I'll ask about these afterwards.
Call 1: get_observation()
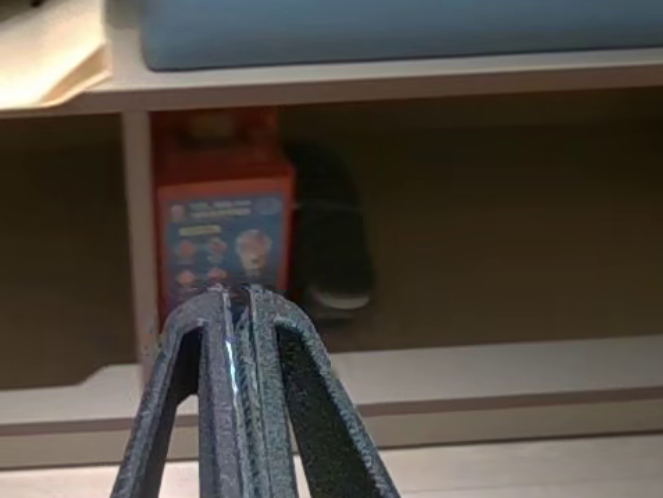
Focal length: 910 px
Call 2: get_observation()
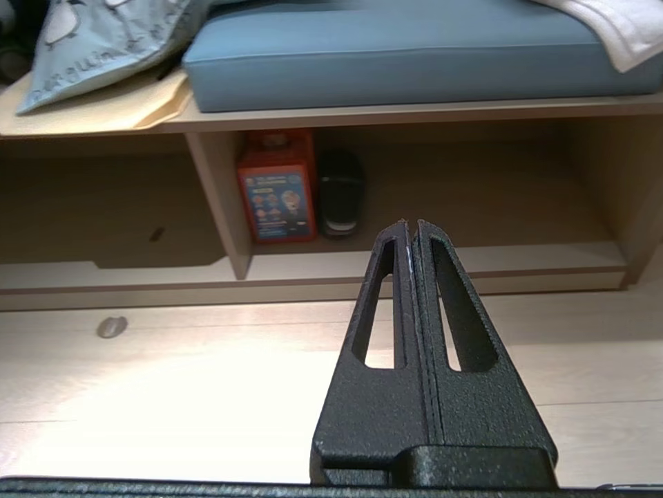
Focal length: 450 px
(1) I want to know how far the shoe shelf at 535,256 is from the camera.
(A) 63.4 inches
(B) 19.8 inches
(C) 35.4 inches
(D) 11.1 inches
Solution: C
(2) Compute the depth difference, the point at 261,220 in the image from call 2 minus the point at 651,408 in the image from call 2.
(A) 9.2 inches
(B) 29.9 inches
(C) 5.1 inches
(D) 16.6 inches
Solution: A
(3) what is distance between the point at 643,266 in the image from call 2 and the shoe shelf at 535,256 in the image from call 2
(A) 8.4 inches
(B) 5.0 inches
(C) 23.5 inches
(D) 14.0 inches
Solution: A
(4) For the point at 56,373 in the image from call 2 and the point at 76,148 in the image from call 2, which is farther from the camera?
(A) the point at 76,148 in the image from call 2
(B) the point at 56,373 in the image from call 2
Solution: A
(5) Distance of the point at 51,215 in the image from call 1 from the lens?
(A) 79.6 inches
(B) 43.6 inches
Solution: B
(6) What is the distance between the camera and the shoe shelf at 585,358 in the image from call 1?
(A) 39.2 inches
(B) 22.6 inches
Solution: A
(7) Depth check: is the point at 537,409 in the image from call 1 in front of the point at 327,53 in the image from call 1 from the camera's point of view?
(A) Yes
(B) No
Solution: B
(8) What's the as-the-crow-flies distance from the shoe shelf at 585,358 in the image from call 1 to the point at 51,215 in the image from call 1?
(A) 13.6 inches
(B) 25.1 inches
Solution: B
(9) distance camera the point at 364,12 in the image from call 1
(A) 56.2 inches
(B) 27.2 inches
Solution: B
